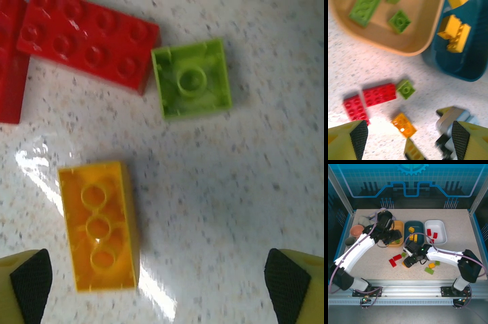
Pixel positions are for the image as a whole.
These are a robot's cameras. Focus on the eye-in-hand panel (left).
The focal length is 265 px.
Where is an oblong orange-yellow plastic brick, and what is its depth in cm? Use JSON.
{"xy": [99, 225], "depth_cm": 13.0}
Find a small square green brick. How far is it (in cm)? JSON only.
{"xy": [191, 77], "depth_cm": 12.2}
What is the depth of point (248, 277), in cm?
14.6
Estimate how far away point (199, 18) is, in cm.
13.6
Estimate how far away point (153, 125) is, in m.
0.143
